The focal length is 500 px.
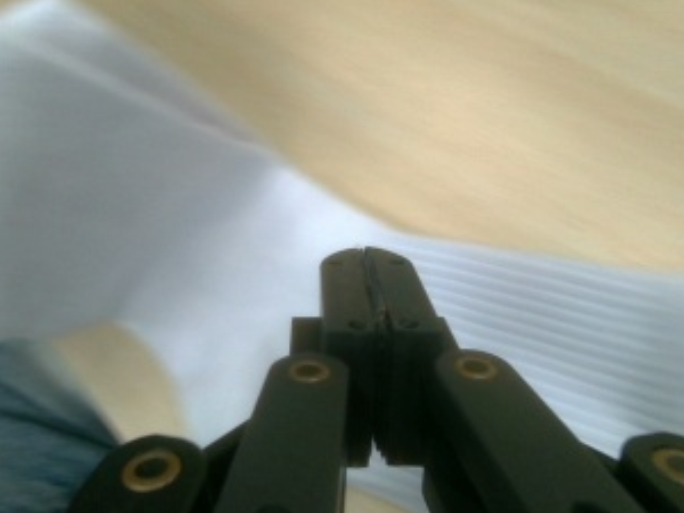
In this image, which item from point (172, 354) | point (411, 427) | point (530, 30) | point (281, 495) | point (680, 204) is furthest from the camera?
point (172, 354)

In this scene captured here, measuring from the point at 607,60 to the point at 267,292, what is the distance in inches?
4.90

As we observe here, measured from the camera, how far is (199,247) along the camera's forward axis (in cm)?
17.4

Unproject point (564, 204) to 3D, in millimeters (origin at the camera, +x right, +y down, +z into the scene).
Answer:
(63, -15, 143)

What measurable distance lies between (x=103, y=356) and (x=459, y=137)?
0.492 feet

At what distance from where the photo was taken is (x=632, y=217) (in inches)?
5.40

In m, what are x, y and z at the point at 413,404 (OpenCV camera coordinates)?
(0.011, 0.023, 0.076)

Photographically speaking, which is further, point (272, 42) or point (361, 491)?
point (272, 42)

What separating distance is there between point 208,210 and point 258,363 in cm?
5.6

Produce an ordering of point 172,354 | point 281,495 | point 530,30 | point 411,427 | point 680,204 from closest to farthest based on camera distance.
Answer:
point 281,495 < point 411,427 < point 680,204 < point 530,30 < point 172,354

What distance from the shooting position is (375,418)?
7.9 centimetres

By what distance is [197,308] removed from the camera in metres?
0.17

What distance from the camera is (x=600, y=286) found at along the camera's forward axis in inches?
5.38

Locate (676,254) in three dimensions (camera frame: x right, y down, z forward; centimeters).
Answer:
(8.6, -0.1, 13.3)

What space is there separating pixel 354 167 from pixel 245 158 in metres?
0.04

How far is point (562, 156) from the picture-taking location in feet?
0.48

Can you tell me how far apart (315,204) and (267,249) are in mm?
23

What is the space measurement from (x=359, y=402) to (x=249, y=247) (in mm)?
104

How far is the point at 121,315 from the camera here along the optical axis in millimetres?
179

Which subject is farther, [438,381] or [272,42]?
[272,42]

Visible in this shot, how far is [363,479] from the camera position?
0.14m

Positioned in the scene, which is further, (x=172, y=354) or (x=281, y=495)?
(x=172, y=354)

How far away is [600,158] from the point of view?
0.14 meters
